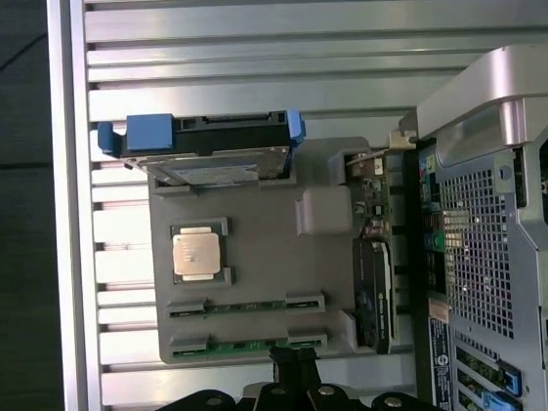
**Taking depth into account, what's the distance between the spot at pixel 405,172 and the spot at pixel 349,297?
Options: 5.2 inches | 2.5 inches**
5.2 inches

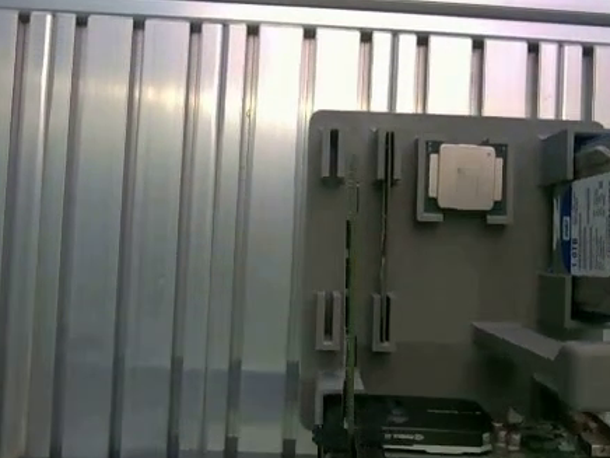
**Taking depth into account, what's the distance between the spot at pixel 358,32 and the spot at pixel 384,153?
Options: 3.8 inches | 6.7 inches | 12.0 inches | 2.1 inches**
3.8 inches

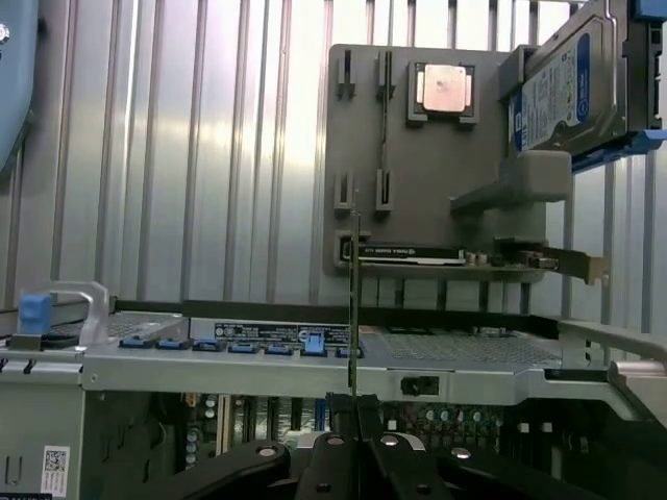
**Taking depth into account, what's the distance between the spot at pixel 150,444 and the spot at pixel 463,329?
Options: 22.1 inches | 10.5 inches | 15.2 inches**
10.5 inches

